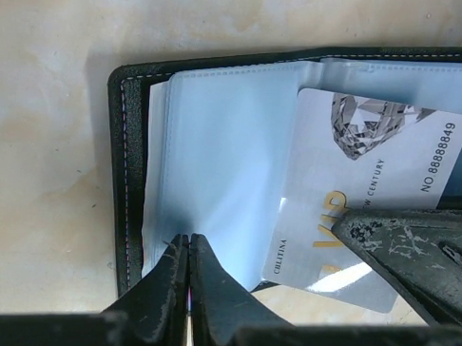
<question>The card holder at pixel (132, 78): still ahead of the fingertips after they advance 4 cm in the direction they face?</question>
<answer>no</answer>
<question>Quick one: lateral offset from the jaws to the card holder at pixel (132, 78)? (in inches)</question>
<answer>left: 0.6 in</answer>
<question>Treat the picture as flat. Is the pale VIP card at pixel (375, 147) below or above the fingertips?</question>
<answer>above</answer>
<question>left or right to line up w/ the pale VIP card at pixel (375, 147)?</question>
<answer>right</answer>
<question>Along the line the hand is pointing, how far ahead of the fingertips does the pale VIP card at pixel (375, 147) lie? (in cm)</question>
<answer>approximately 2.4 cm</answer>
